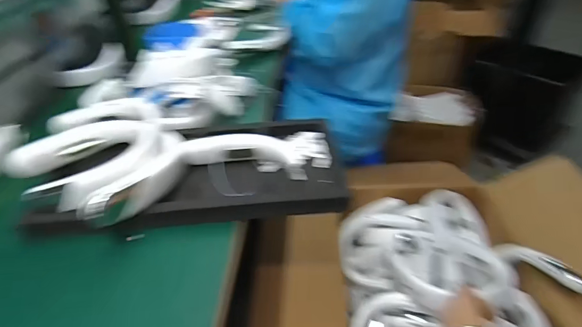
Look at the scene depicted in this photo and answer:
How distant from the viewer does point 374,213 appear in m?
1.055

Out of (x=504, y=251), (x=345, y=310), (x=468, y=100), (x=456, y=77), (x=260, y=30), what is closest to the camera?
(x=504, y=251)

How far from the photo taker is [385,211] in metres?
1.049

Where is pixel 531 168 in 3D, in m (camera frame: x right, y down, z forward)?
(0.680, 0.016, 1.085)

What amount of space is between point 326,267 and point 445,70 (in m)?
1.312

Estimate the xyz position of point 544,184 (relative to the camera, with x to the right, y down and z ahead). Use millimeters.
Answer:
(684, 57, 1035)

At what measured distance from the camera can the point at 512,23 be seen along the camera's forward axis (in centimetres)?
162.3

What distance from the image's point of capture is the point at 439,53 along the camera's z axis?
1923 millimetres

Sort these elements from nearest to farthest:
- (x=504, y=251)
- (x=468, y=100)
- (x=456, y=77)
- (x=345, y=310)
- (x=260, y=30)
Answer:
(x=504, y=251) → (x=345, y=310) → (x=260, y=30) → (x=468, y=100) → (x=456, y=77)

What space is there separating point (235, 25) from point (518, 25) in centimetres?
117.1

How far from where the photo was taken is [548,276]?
30.00 inches

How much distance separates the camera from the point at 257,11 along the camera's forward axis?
55.75 inches

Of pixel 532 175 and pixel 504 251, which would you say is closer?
pixel 504 251

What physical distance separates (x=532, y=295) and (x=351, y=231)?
1.359 ft

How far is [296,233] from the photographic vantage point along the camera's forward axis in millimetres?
1038

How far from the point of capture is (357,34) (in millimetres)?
961

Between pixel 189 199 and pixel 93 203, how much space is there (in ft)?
0.443

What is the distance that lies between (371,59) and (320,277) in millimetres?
602

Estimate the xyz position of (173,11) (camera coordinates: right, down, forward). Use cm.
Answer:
(-46.8, -60.1, 146.3)

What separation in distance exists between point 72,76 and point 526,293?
1202mm

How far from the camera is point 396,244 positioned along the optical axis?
0.909 meters

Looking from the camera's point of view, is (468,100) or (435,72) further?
(435,72)

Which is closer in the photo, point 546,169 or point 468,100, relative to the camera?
point 546,169
